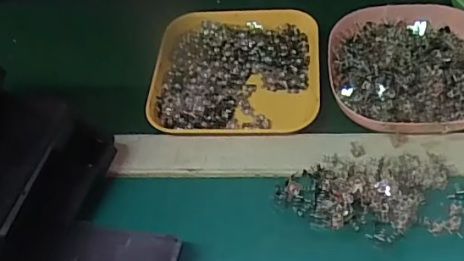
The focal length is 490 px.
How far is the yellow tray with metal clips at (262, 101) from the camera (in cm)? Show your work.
Edges: (153, 71), (319, 71)
Actual size ≈ 15.0 cm
Apparent size = 319 − 153 = 166 px
Depth = focal length × actual size ÷ apparent size = 490 × 15.0 ÷ 166 = 44.3 cm
